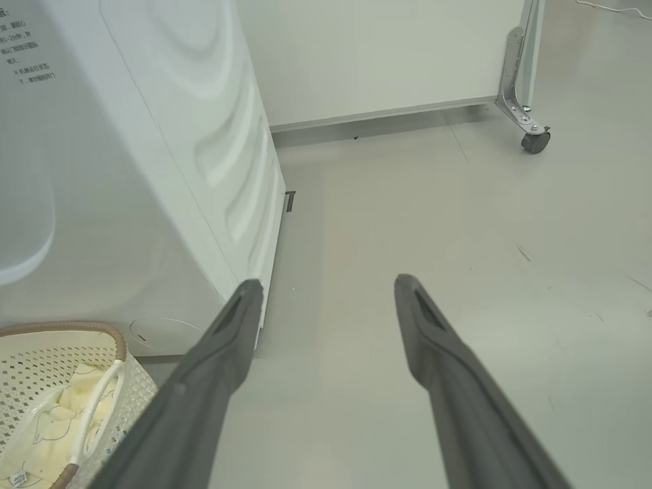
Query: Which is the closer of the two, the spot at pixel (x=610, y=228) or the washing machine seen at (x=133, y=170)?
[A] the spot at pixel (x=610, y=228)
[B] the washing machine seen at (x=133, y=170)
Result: [B] the washing machine seen at (x=133, y=170)
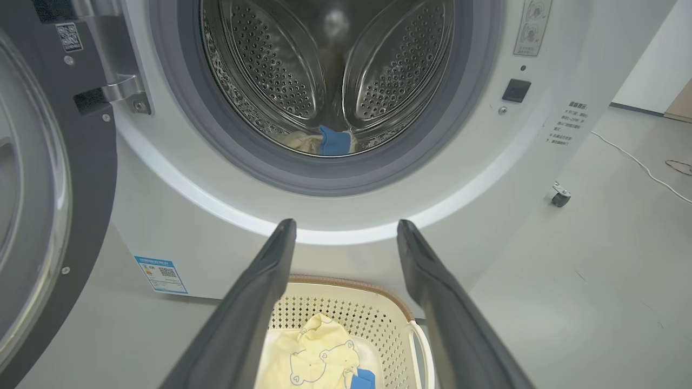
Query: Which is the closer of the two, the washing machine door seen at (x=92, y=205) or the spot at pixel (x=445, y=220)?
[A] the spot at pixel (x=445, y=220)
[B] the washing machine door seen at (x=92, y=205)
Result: [B] the washing machine door seen at (x=92, y=205)
